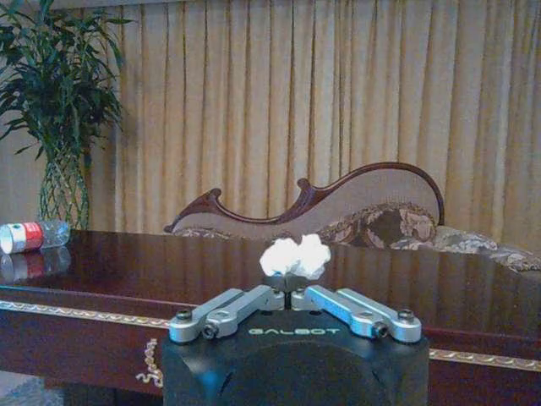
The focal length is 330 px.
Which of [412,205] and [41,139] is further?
[41,139]

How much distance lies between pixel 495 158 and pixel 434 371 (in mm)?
2397

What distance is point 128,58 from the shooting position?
271.9cm

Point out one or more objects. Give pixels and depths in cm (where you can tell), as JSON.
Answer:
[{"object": "sofa", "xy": [372, 207], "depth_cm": 171.8}, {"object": "crumpled white paper wad", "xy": [295, 256]}]

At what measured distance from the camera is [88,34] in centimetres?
261.9

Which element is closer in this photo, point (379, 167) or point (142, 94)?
point (379, 167)

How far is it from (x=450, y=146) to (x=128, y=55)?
8.561 feet

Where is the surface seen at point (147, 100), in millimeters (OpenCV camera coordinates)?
(-985, -867, 2723)

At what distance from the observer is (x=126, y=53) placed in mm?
2717

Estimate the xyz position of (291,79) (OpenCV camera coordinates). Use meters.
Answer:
(0.184, -0.954, 2.499)

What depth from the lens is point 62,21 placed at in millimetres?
2281

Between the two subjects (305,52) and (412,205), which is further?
(305,52)

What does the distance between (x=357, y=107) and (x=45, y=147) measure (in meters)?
2.156

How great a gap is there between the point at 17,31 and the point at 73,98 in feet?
3.524

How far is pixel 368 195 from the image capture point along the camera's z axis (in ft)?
6.222

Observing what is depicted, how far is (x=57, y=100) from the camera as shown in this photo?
2031mm

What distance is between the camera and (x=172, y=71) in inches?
105.07

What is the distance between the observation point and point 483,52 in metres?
2.276
